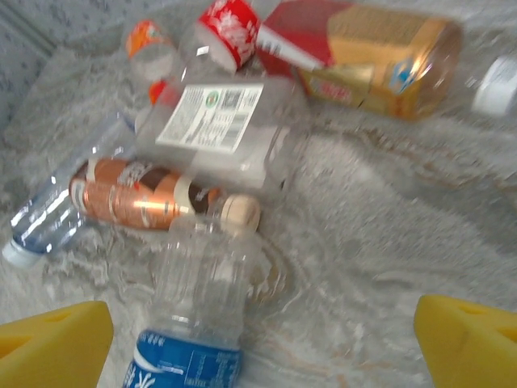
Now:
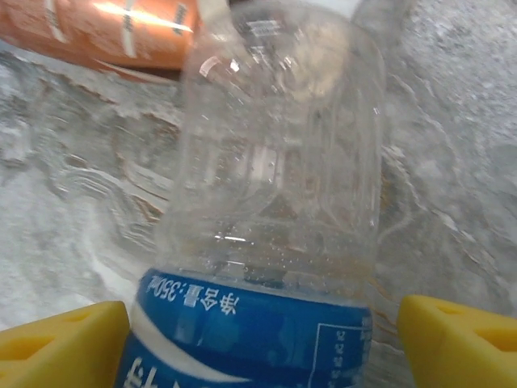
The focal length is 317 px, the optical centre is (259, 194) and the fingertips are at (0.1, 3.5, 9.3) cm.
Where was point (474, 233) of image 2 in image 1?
[335, 296]
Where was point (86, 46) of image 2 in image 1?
[128, 223]
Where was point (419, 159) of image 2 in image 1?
[306, 255]
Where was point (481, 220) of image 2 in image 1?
[339, 288]
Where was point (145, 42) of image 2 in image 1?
[152, 219]
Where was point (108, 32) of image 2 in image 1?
[136, 216]
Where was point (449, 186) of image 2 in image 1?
[322, 269]
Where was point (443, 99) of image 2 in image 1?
[317, 216]
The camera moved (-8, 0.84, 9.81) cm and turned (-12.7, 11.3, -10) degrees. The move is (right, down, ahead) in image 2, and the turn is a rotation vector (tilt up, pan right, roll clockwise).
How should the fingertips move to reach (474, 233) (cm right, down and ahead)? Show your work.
In image 1: (335, 296)
Lens distortion: small
With the camera's turn undone = (335, 296) rotated by (12.7, -11.3, 10) degrees = (258, 227)
Shift in x = 258 − 474 = -216 px
Pixels from centre = 258 − 259 = -1 px
Depth = (focal length × move right − pixels from centre × move ahead) ÷ shift = (317 × (-8) − (-1) × 9.81) ÷ (-216) = (-2536 − (-9.81)) ÷ (-216) = -2526.19 ÷ (-216) = 11.7 cm
Right of the camera ≈ 8.1 cm
Down from the camera ≈ 1.5 cm
Offset = (right, down, depth) − fingertips = (8.1, 1.5, 11.7) − (0.1, 3.5, 9.3) = (8.0, -2.0, 2.4) cm
Between the fingers? no
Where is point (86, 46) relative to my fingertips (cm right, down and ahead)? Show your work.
In image 1: (128, 223)
Lens distortion: small
With the camera's turn undone = (128, 223) rotated by (12.7, -11.3, 10) degrees = (48, 120)
Shift in y = 120 − 46 = 74 px
Pixels from centre = 120 − 194 = -74 px
Depth = (focal length × move down − pixels from centre × move ahead) ÷ shift = (317 × 0.84 − (-74) × 9.81) ÷ 74 = (266.28 − (-725.94)) ÷ 74 = 992.22 ÷ 74 = 13.4 cm
Right of the camera = (x − centre x) × depth ÷ focal length = (86 − 259) × 13.4 ÷ 317 = -7.3 cm
Down from the camera = (y − centre y) × depth ÷ focal length = (46 − 194) × 13.4 ÷ 317 = -6.3 cm
Offset = (right, down, depth) − fingertips = (-7.3, -6.3, 13.4) − (0.1, 3.5, 9.3) = (-7.4, -9.8, 4.1) cm
Between the fingers? no
